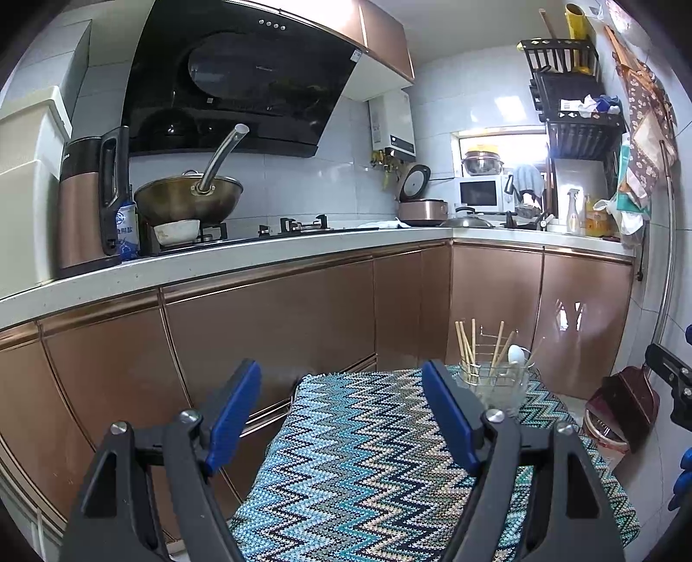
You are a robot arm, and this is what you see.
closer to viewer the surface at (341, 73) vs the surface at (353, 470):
surface at (353, 470)
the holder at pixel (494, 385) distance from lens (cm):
39
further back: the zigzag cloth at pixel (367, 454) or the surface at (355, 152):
surface at (355, 152)
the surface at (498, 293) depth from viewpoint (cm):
105
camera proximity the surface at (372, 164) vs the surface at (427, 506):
surface at (427, 506)
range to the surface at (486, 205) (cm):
144
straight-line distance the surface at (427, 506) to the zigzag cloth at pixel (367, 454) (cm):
15
